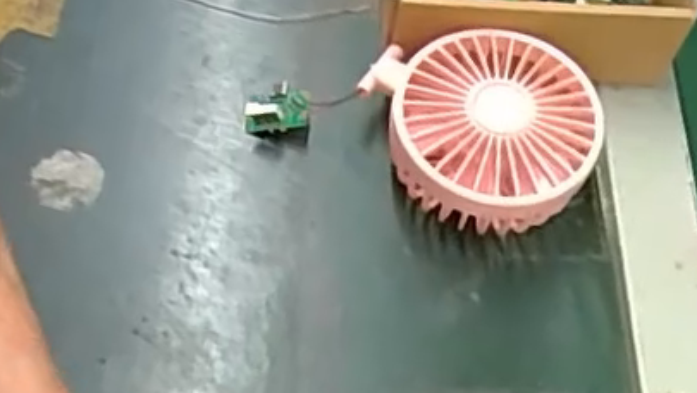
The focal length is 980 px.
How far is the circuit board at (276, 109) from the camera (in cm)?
45.6
